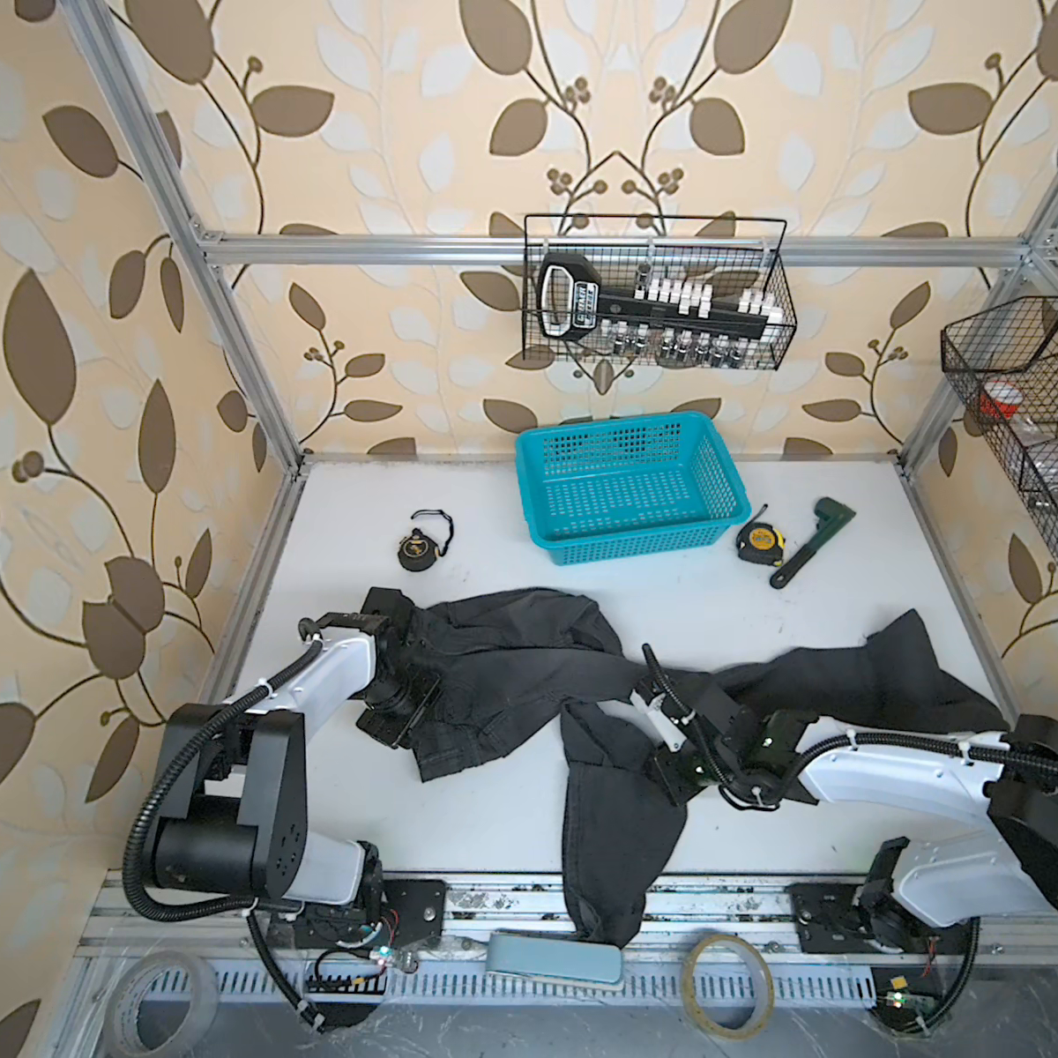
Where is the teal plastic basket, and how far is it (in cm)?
(631, 487), 119.2 cm
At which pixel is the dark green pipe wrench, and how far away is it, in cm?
(832, 516), 112.5 cm
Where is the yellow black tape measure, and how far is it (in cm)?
(760, 542), 106.9 cm
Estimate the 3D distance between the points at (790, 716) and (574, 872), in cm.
33.6
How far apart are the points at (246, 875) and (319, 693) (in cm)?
15.1
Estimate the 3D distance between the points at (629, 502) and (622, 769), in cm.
47.6
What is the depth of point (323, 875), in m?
0.582
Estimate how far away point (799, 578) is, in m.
1.063
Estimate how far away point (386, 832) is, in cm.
83.9
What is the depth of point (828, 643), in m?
0.973
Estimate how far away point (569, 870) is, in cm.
77.7
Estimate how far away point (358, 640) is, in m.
0.631
